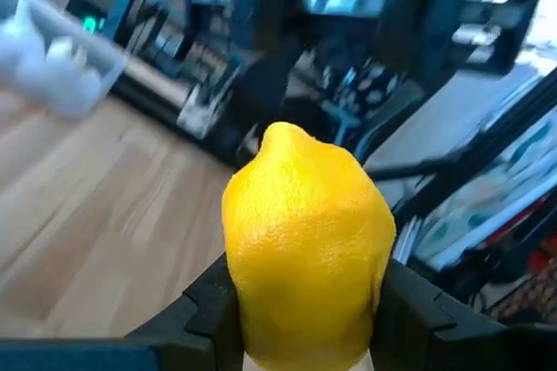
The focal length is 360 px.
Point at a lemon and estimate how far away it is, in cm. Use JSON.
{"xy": [308, 219], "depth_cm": 7.5}
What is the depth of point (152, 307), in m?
0.334
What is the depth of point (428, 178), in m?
0.638
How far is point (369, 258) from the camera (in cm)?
7.9
